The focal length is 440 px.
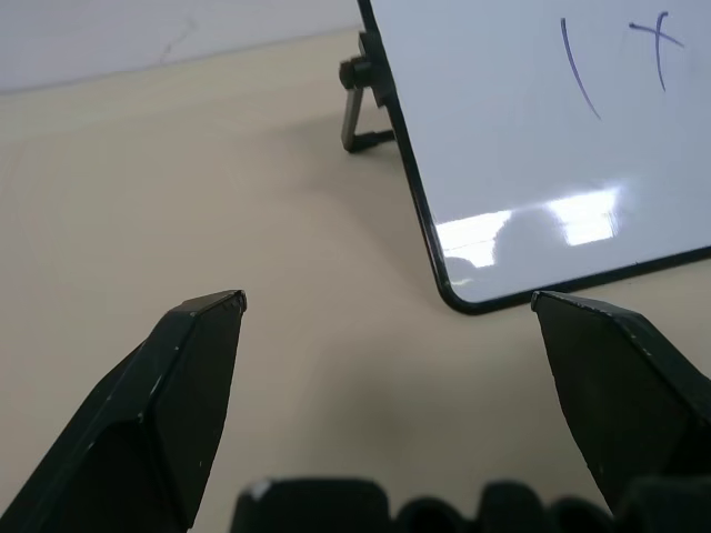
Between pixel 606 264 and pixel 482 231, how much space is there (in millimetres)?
55

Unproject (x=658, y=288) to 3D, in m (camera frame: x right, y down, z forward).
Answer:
(0.128, 0.008, 0.184)

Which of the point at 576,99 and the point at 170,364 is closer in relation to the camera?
the point at 170,364

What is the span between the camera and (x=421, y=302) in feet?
0.644

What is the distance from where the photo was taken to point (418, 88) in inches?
7.71

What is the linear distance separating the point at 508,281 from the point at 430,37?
0.117 meters

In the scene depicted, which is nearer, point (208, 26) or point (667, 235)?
point (667, 235)

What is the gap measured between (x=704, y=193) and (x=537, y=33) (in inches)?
4.11

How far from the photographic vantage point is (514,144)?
193mm

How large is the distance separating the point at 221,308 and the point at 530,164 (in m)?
0.158

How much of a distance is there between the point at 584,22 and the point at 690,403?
206mm

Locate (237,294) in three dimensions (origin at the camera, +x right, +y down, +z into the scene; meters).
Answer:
(-0.026, 0.006, 0.098)

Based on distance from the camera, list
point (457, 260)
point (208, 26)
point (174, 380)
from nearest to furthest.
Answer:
1. point (174, 380)
2. point (457, 260)
3. point (208, 26)

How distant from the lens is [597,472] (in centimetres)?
7.7

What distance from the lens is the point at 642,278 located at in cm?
18.8

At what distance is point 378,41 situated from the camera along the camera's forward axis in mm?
197

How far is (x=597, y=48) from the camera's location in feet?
0.661

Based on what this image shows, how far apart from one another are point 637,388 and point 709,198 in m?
0.175

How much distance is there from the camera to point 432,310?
191 millimetres

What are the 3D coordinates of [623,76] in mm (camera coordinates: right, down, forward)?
(124, -89, 200)

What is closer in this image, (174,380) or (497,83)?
(174,380)

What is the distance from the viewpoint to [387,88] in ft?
0.635

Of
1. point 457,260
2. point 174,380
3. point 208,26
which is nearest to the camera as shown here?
point 174,380
